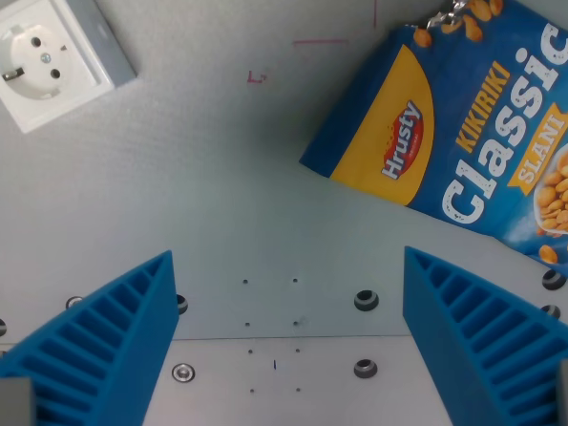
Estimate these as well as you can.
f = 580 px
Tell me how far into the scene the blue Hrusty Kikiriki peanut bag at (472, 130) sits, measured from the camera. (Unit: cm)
I'd say 40.6 cm.

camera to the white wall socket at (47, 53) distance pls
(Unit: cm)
Estimated at 37.0 cm.

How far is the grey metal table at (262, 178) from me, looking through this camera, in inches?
I'd estimate 18.4 in.

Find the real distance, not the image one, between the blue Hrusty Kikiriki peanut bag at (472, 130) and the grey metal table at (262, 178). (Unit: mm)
Around 164 mm.

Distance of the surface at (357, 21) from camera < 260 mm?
No.

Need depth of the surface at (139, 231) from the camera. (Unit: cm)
Maybe 48.6 cm.

